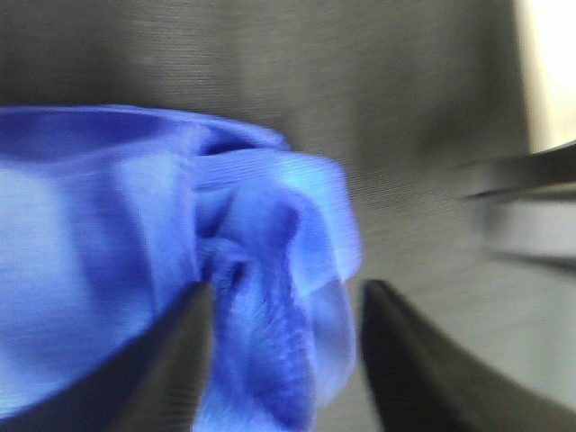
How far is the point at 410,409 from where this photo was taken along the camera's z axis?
8.8 cm

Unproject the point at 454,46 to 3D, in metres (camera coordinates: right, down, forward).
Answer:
(0.109, -0.098, 0.291)

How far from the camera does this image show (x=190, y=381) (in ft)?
0.331

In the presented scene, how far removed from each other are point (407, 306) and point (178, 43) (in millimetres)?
147

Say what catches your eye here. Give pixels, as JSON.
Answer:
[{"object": "towel", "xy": [262, 271]}]

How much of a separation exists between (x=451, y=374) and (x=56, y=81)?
0.162 metres

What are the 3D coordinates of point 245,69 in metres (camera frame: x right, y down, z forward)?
(-0.019, -0.060, 0.210)

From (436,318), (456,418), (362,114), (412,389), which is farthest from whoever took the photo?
(436,318)

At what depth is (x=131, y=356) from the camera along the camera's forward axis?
81 mm

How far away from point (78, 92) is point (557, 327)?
43.4 centimetres

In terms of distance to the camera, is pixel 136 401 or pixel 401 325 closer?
pixel 136 401

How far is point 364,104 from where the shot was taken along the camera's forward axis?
257 mm

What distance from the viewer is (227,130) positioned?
0.668 feet

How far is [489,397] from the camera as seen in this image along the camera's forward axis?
6.8 centimetres

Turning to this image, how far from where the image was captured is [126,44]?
0.180 metres

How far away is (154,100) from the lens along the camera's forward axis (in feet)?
0.608

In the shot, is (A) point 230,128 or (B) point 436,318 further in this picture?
(B) point 436,318

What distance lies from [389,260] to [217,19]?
0.174 metres
